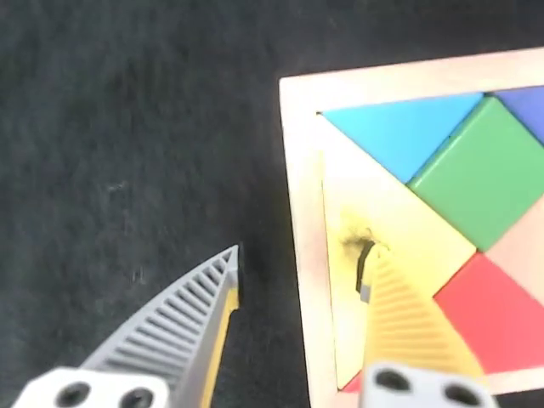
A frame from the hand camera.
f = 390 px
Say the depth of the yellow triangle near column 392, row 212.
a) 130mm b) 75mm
a)
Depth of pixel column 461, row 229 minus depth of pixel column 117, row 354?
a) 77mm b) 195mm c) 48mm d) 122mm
c)
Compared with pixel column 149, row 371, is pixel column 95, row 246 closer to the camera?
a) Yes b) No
b)
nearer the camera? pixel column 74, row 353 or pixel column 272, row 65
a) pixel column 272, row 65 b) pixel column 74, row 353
a)
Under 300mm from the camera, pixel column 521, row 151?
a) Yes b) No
a)
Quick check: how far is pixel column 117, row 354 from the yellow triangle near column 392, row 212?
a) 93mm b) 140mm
a)
